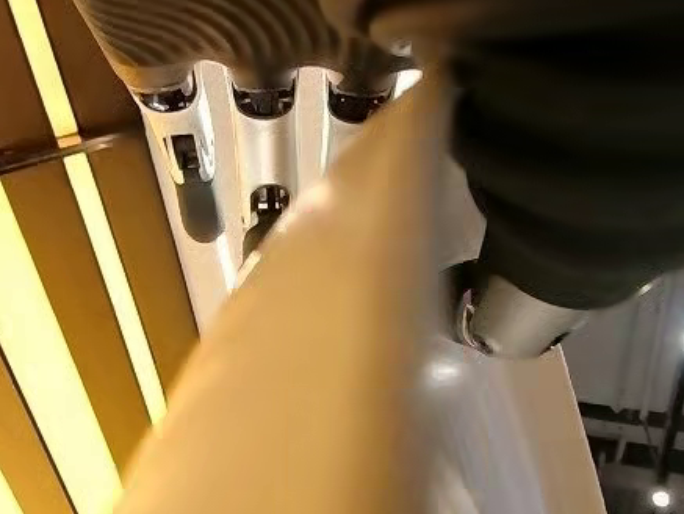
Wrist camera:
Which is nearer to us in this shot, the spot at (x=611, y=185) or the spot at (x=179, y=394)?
The spot at (x=611, y=185).
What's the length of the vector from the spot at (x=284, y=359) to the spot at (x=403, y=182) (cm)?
Looks like 3 cm.
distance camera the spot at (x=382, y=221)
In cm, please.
Its depth is about 7 cm.
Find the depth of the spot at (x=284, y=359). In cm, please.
Roughly 7 cm.
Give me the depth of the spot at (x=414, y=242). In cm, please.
I'd estimate 7 cm.
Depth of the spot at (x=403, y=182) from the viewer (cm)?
Approximately 8 cm.
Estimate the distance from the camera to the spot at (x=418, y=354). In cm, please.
Roughly 6 cm from the viewpoint.
